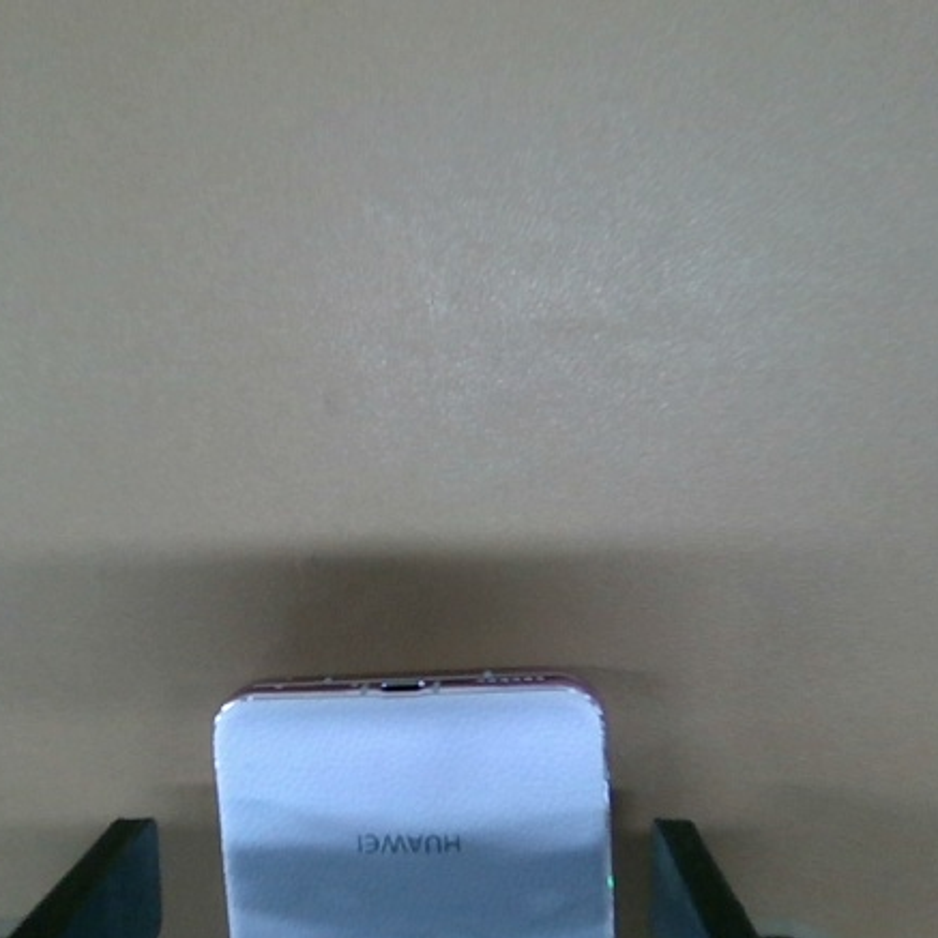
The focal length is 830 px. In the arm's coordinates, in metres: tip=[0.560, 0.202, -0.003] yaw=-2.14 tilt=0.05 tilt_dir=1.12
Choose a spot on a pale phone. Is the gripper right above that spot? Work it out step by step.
Pale phone: pixel (411, 857)
Spot straight below the gripper: (405, 839)
Offset right in the image ~ 0.002 m
Offset up in the image ~ 0.001 m
Image right, in the arm's axes = (cos(yaw), sin(yaw)) = (cos(-2.14), sin(-2.14)) = (-0.539, -0.842)
Image up, in the arm's axes = (-sin(yaw), cos(yaw)) = (0.842, -0.539)
Move = offset right * image right + offset up * image up = 0.002 * (-0.539, -0.842) + 0.001 * (0.842, -0.539) = (0.000, -0.002) m
Target = tip + move = (0.560, 0.202) + (0.000, -0.002) = (0.560, 0.200) m
Length of the move = sqrt(0.000**2 + (-0.002)**2) = 0.002 m
Lined up (within 0.02 m)? 0.002 < 0.02, so yes
